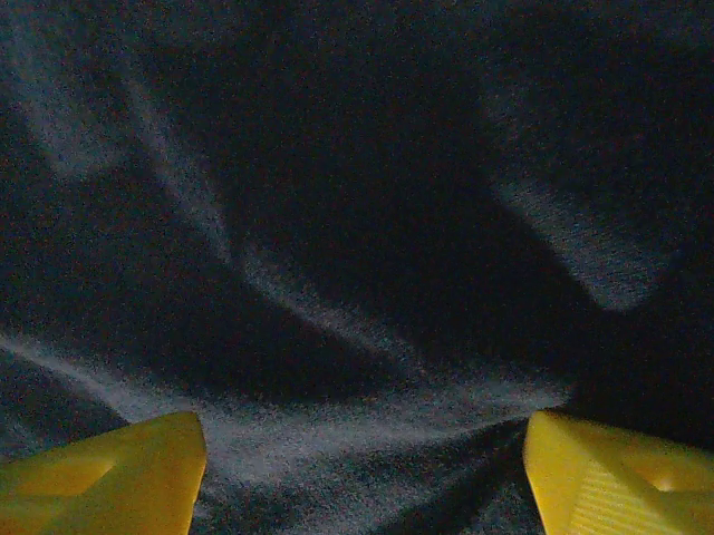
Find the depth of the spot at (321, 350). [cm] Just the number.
10.0
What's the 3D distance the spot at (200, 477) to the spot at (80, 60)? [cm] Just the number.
10.3
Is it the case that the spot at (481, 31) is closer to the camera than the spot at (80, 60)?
Yes
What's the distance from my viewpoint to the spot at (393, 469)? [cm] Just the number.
10.2
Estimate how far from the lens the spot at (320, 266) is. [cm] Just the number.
9.5
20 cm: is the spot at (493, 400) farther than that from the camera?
No
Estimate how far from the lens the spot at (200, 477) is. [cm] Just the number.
9.2
